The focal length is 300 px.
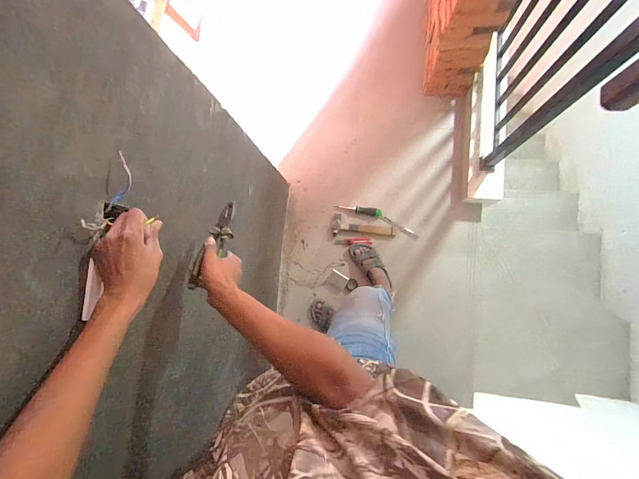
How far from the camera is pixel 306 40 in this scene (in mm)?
1696

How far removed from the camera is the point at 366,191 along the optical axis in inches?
58.48

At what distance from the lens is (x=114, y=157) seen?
1.468 ft

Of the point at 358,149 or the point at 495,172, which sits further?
the point at 358,149

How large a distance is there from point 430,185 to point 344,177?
0.41m

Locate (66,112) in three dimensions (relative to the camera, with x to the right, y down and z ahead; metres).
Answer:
(-0.309, -0.155, 0.372)

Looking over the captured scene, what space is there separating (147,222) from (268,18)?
1.74 meters

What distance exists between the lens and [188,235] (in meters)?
0.65

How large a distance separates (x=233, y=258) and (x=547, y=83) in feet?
3.30

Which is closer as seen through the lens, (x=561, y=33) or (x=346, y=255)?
(x=561, y=33)

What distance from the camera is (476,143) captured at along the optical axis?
4.397ft

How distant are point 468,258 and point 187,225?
1.30m

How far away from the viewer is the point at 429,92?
144.1cm

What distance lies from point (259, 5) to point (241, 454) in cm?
205.1

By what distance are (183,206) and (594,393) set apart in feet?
6.31

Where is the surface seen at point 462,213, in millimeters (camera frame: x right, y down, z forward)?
(656, -120, 1394)

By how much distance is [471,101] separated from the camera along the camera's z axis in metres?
1.36

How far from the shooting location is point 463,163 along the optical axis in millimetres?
1386

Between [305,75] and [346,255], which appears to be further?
[305,75]

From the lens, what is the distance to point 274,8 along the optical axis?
5.504 ft

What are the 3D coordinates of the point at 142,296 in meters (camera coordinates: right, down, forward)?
(-0.241, 0.077, 0.414)

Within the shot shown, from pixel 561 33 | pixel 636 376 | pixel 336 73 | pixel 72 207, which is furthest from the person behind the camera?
pixel 336 73

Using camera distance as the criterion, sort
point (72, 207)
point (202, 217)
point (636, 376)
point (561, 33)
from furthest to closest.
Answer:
point (636, 376), point (561, 33), point (202, 217), point (72, 207)
